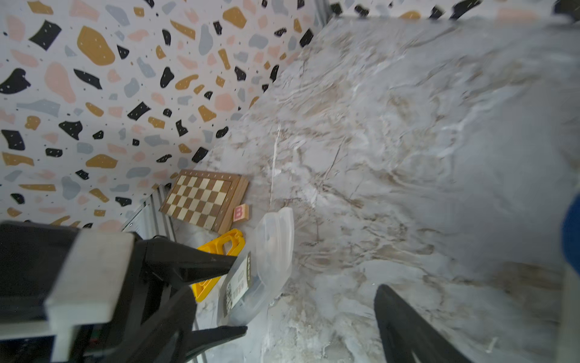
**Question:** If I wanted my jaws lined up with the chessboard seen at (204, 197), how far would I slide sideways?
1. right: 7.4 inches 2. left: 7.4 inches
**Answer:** 2

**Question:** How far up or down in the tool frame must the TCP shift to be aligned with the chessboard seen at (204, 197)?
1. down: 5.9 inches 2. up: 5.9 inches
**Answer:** 1

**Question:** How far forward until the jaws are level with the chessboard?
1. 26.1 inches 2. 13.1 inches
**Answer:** 2

